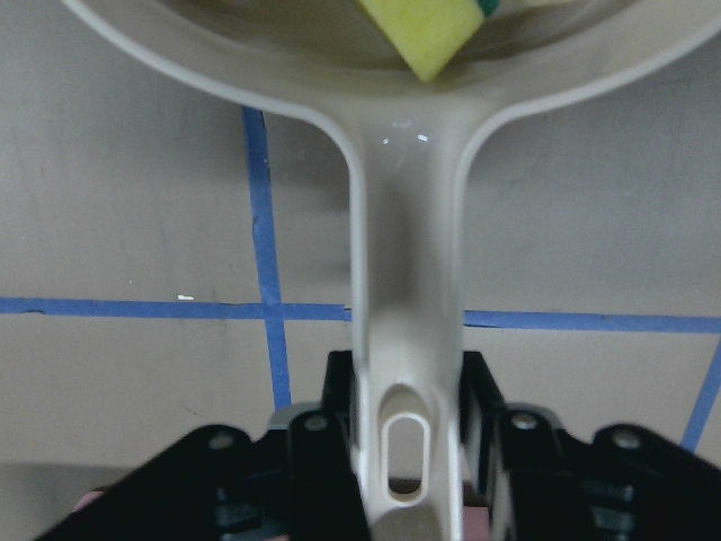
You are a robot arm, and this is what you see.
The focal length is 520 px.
Straight-line distance, point [74, 107] to point [11, 118]? I need it in cm.
Best guess: 2.9 centimetres.
I need to know if point [569, 173] is closer than 39 centimetres to the camera. Yes or no?
Yes.
Measure point [114, 521] to point [389, 69], straight line. I need it in cm.
Estimated: 14.4 centimetres.
What distance is point [74, 107] from the camera at? I need it in cm.
Roughly 22.4 centimetres from the viewpoint.
Compare point [389, 69] with point [11, 118]: which one is closer to the camera?
It's point [389, 69].
